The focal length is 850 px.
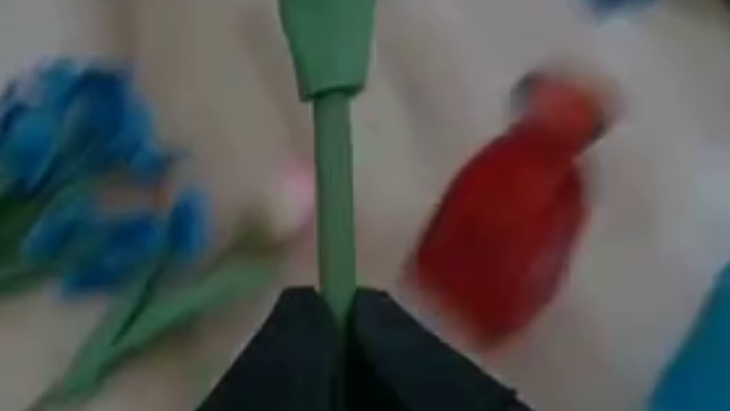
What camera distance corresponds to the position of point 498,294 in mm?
348

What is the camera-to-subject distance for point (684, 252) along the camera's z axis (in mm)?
424

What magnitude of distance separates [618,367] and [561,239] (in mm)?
70

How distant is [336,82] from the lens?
0.347 ft

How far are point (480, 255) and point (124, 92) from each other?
0.544ft

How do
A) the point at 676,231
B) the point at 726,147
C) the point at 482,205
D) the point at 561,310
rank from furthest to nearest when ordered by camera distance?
the point at 726,147
the point at 676,231
the point at 561,310
the point at 482,205

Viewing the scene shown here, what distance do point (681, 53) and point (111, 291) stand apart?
0.37 m

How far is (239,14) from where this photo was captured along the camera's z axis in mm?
487

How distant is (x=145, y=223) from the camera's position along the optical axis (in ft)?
1.16

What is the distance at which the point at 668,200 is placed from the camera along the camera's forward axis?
0.45 metres

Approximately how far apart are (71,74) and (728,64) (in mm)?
385

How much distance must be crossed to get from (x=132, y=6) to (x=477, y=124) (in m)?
0.20

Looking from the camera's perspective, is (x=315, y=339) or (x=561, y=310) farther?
(x=561, y=310)

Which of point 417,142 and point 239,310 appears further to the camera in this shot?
point 417,142

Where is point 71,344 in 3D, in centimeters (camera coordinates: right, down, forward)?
(-11.7, 5.6, 33.0)

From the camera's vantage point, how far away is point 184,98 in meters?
0.43

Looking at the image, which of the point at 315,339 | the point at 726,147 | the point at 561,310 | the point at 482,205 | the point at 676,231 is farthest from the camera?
the point at 726,147

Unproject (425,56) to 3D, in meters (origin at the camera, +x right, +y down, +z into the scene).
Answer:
(0.033, -0.085, 0.490)

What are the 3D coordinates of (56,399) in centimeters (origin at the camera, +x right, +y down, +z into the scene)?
(-11.8, 7.4, 31.4)

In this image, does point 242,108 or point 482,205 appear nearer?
point 482,205

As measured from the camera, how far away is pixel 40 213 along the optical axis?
34.3cm

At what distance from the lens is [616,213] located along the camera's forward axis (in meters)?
0.43

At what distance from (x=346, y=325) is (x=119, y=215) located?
28.2 centimetres
